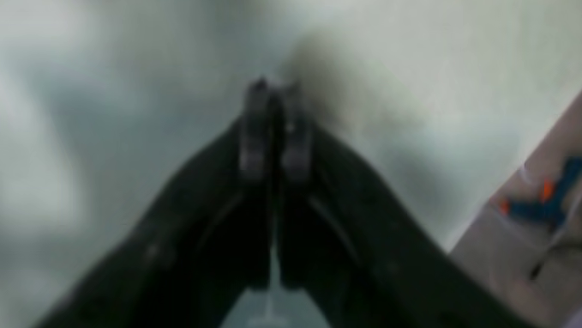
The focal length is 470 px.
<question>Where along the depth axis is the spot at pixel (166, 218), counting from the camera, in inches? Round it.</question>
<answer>3 inches</answer>
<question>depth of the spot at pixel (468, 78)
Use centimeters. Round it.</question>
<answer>14 centimeters</answer>
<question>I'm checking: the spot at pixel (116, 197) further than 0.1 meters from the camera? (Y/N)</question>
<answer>Y</answer>
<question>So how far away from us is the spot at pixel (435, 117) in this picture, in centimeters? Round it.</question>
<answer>14 centimeters</answer>
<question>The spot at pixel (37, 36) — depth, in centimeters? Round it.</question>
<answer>11 centimeters</answer>
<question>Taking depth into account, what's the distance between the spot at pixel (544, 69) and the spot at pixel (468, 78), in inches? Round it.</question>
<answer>1 inch</answer>
